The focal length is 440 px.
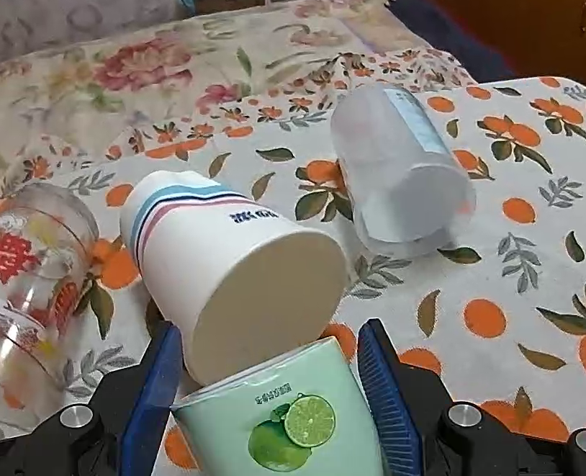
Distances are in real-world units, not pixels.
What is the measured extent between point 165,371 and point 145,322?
0.108 m

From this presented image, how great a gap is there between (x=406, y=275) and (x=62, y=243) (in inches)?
6.41

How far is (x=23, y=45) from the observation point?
1.636m

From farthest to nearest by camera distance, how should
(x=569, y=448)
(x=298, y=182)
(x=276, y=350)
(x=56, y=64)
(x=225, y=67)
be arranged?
(x=56, y=64) > (x=225, y=67) > (x=298, y=182) > (x=276, y=350) > (x=569, y=448)

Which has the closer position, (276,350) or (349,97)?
(276,350)

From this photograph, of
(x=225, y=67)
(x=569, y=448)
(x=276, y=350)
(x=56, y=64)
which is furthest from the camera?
(x=56, y=64)

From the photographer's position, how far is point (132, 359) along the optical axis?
0.613 feet

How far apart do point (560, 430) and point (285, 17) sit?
1.263m

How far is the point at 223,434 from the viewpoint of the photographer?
0.087 m

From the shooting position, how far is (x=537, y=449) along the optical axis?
0.239ft

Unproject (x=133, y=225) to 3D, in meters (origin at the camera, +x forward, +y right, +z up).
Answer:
(0.180, -0.068, 0.005)

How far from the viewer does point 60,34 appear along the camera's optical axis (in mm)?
1675

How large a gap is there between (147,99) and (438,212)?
2.762 ft

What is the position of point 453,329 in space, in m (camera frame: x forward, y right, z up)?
(0.189, 0.072, -0.042)

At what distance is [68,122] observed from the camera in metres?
0.852

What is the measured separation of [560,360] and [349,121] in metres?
0.159

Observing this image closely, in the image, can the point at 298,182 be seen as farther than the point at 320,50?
No

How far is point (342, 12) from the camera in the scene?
47.02 inches

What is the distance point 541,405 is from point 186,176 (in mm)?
189

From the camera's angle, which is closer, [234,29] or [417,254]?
[417,254]

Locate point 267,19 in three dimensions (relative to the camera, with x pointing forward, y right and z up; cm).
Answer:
(117.6, -6.9, 63.2)

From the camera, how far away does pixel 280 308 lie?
15.7 cm

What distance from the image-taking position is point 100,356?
188 mm
